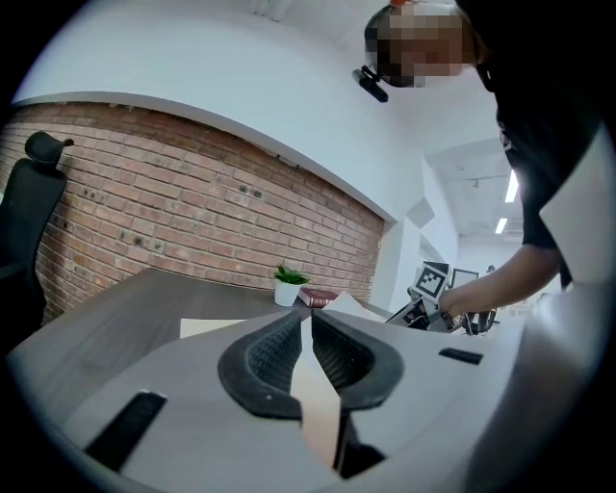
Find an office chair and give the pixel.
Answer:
[28, 193]

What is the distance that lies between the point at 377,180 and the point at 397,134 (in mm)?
853

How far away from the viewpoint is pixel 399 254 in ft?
3.464

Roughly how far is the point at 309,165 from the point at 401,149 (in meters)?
1.215

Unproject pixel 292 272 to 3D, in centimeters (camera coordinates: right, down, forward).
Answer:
(-6.3, 12.3, 58.8)

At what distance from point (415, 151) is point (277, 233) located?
145.5cm

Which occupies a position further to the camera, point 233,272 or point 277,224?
point 277,224

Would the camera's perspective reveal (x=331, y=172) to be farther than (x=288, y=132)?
Yes

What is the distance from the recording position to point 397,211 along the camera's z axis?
1110 mm

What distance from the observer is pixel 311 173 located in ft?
2.711

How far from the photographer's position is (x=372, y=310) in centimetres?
75.8

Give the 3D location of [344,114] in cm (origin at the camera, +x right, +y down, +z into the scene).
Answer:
(24.6, -87.0, 77.2)

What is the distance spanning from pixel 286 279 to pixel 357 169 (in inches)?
30.56

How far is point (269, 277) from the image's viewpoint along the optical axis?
721 mm

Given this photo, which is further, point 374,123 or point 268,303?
point 374,123

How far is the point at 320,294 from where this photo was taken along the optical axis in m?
0.726

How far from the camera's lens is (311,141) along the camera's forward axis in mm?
658

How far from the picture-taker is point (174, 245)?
1.621ft
